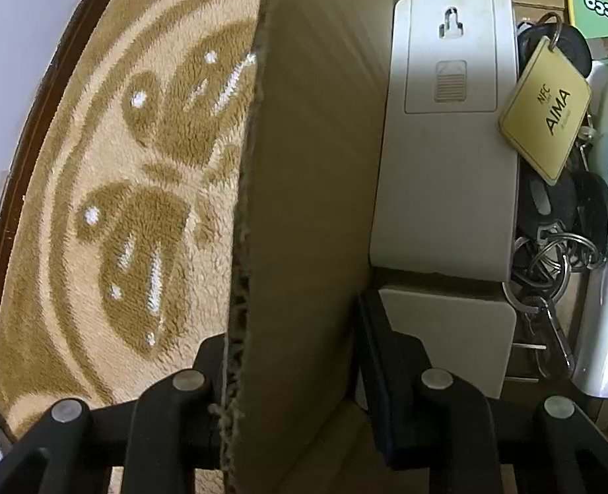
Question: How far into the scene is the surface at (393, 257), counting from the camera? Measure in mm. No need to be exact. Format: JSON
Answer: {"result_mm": 136}

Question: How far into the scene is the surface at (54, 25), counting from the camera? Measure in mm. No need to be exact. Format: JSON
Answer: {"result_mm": 756}

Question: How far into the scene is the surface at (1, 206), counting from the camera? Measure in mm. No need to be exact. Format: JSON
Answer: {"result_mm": 821}

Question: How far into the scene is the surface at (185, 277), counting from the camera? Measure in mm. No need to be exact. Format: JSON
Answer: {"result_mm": 191}

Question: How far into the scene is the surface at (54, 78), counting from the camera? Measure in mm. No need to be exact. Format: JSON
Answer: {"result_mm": 809}

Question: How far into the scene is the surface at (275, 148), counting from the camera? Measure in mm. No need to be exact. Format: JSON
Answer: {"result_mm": 66}

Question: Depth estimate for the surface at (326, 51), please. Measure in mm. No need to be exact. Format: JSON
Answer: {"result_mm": 79}

